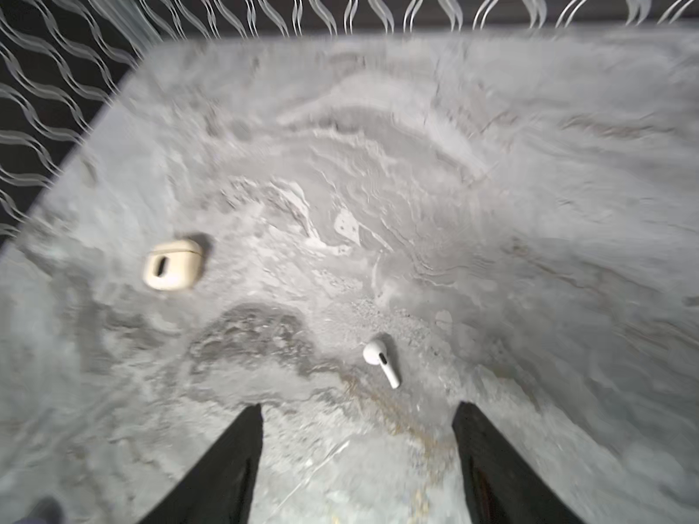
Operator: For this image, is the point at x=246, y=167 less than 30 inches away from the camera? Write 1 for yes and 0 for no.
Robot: 1
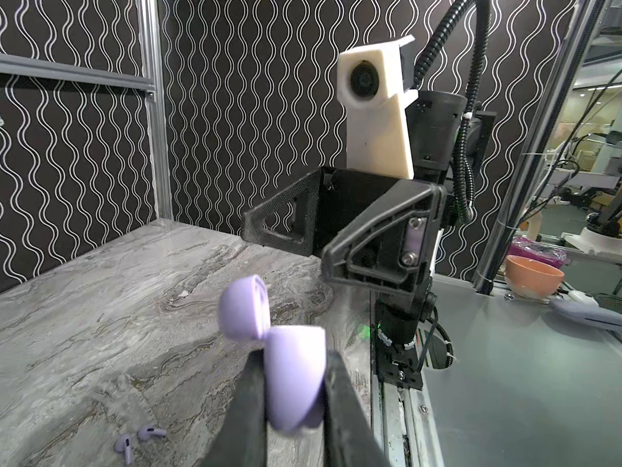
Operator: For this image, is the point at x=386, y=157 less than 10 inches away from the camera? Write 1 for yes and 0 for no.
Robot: 1
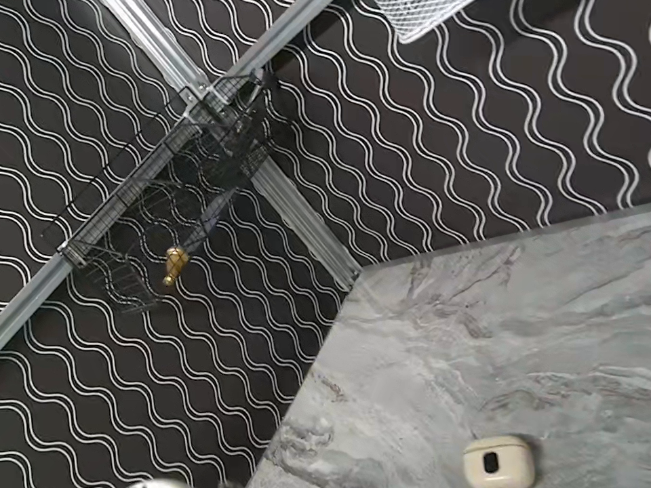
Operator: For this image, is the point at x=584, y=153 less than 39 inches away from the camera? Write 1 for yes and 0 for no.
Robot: 1
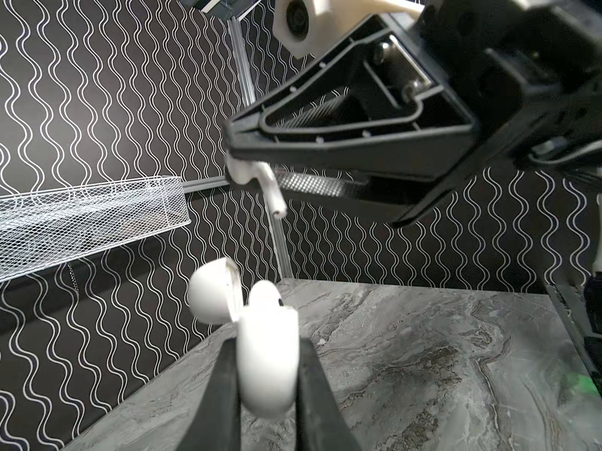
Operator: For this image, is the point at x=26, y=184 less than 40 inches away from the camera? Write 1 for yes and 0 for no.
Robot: 1
